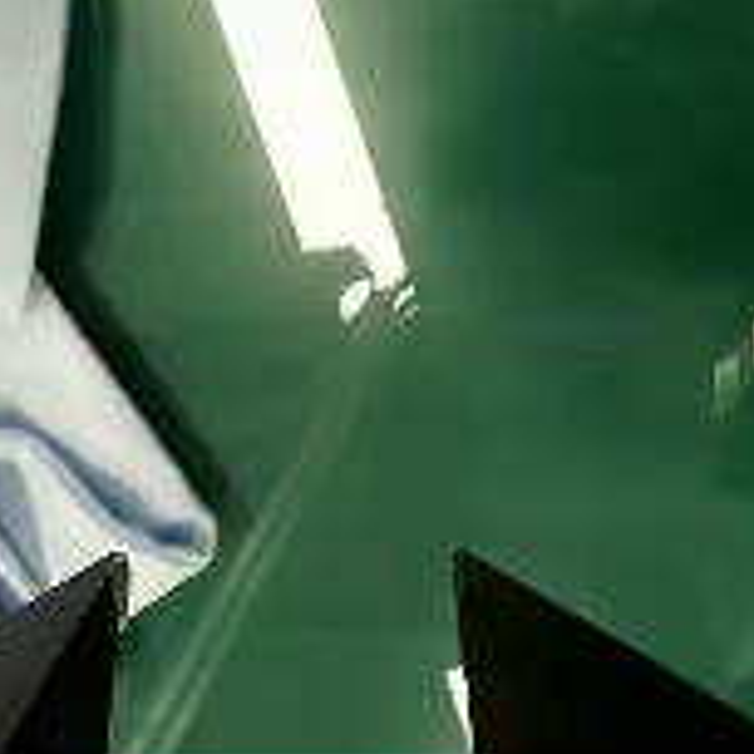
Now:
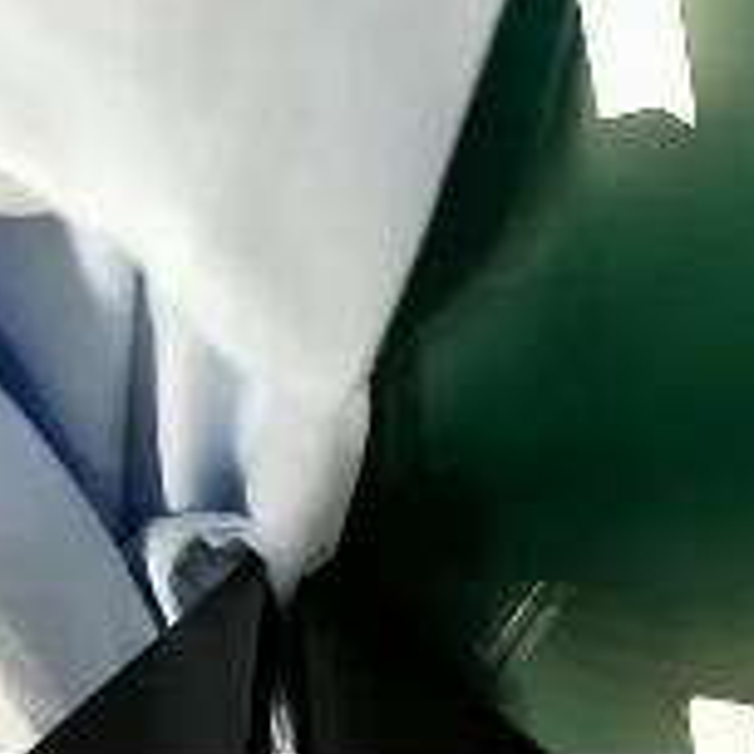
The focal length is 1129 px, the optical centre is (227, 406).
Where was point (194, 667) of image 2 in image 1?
on the gripper
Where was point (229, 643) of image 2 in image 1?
on the gripper
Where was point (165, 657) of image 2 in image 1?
on the gripper
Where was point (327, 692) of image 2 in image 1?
on the gripper
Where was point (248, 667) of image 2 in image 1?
on the gripper
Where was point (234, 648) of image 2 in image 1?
on the gripper
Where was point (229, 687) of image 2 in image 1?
on the gripper
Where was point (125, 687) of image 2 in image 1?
on the gripper
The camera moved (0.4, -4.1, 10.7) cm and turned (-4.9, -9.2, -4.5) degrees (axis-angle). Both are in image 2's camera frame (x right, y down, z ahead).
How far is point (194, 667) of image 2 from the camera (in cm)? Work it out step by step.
Match in image 1: it moves with the camera, so can't triangulate
Estimated depth ≈ 14.8 cm
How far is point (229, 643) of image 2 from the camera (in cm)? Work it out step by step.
Match in image 1: it moves with the camera, so can't triangulate
Estimated depth ≈ 15.6 cm
